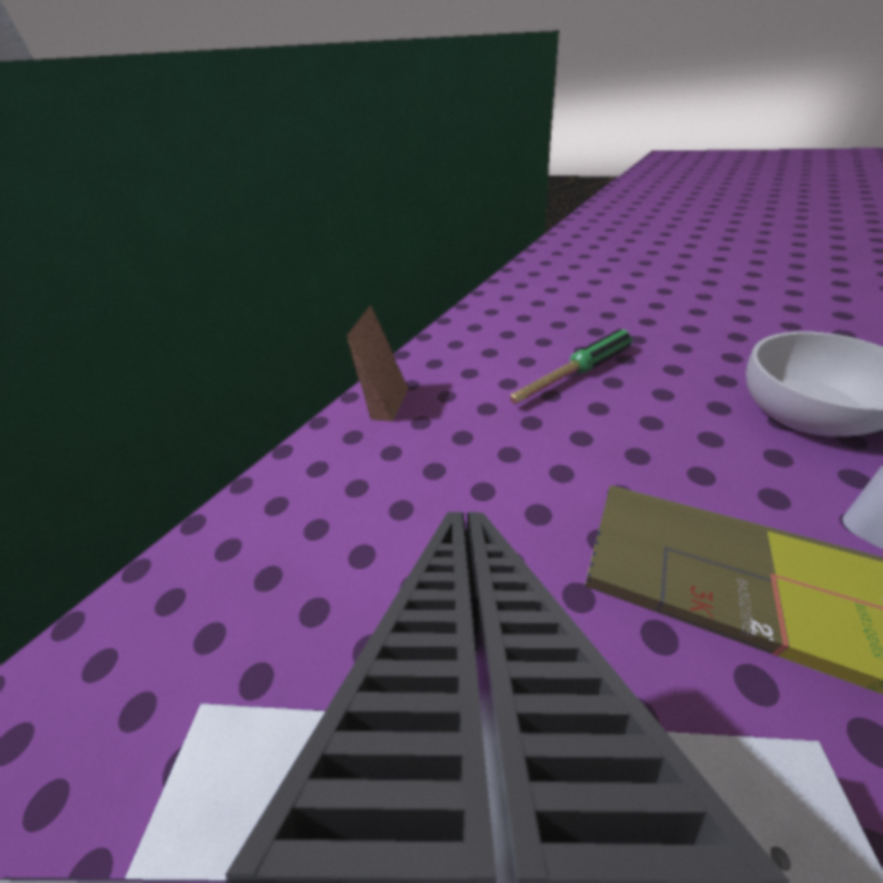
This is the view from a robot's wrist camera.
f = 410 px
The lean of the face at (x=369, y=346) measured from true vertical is 14 degrees.
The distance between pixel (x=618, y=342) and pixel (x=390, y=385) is 19.3 centimetres.
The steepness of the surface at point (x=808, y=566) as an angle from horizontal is 9 degrees.
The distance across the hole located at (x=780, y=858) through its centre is 0.5 centimetres.
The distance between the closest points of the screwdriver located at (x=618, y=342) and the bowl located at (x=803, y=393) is 8.5 centimetres.
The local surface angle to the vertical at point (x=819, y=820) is 90 degrees.
